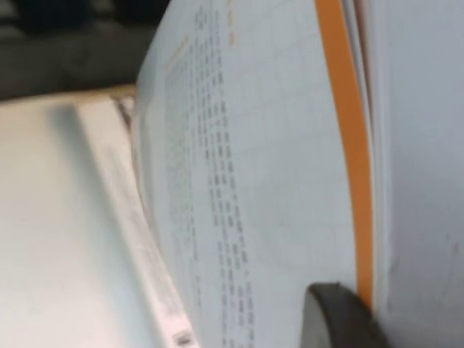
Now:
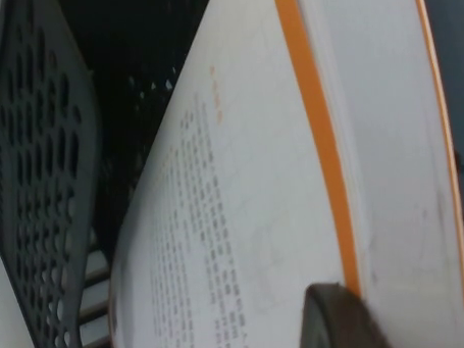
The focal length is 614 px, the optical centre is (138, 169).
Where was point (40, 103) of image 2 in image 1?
out of view
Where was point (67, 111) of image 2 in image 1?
out of view
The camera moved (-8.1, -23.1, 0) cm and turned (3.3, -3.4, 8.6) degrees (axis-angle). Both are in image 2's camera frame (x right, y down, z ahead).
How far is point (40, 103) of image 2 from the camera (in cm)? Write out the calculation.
In image 1: out of view, so can't triangulate
Estimated depth ≈ 27.6 cm
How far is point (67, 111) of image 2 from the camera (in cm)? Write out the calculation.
In image 1: out of view, so can't triangulate
Estimated depth ≈ 25.1 cm
